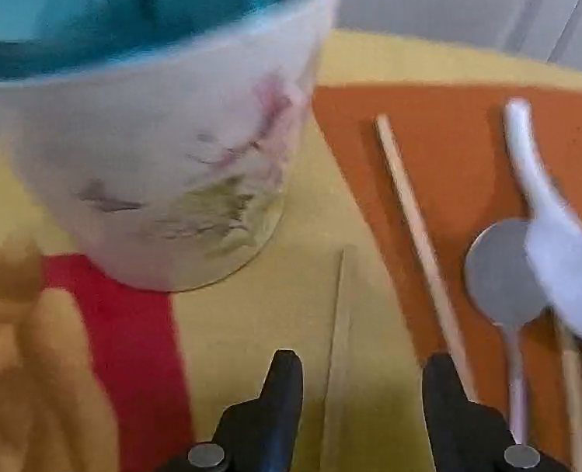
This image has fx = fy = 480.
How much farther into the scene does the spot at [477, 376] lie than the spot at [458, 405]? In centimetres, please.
7.3 cm
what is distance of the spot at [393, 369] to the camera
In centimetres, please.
16.2 cm
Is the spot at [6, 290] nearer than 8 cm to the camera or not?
no
